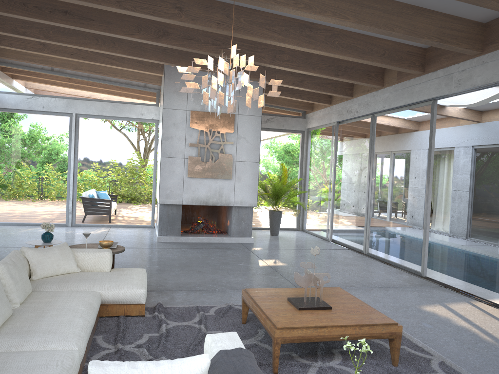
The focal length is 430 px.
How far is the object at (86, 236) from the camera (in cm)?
521.1
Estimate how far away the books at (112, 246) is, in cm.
560.9
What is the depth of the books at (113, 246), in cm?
560.8
